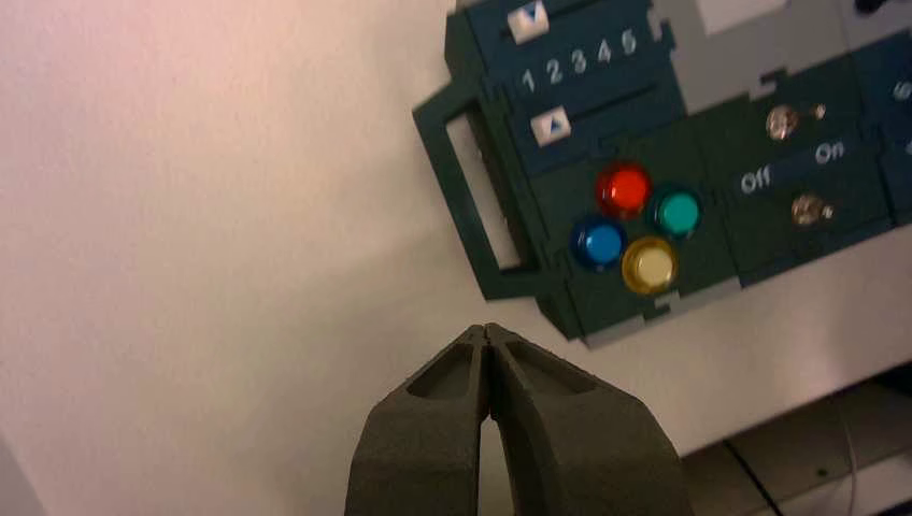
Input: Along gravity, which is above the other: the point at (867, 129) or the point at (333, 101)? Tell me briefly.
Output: Of the point at (867, 129) and the point at (333, 101), the point at (867, 129) is higher.
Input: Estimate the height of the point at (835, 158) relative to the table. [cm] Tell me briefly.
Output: Measured up from the table, the point at (835, 158) is at 8.5cm.
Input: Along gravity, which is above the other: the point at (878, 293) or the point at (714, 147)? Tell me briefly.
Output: Of the point at (878, 293) and the point at (714, 147), the point at (714, 147) is higher.
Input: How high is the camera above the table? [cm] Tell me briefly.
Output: The camera is 35.0cm above the table.
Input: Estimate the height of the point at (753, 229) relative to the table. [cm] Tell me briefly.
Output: Measured up from the table, the point at (753, 229) is at 8.6cm.
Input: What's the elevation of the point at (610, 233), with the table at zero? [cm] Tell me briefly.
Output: The point at (610, 233) is 9.4cm above the table.
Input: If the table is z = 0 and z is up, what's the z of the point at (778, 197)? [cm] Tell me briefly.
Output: Measured up from the table, the point at (778, 197) is at 8.6cm.
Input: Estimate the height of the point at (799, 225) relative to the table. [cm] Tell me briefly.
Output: Measured up from the table, the point at (799, 225) is at 8.6cm.
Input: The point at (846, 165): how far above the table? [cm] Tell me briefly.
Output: Measured up from the table, the point at (846, 165) is at 8.6cm.
